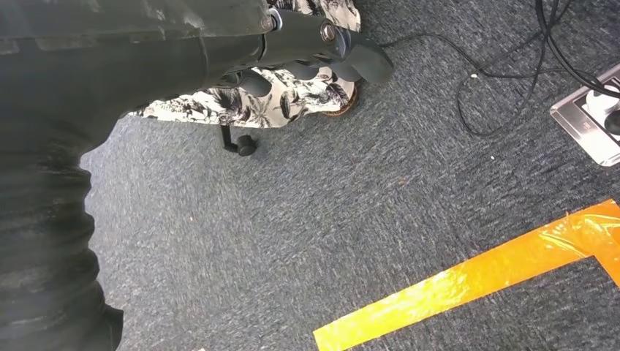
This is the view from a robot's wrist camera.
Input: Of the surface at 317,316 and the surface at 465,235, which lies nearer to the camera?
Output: surface at 465,235
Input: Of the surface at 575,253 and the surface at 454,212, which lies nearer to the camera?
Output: surface at 575,253
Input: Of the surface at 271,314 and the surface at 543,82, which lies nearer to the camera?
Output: surface at 543,82
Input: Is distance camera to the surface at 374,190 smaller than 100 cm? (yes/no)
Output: yes
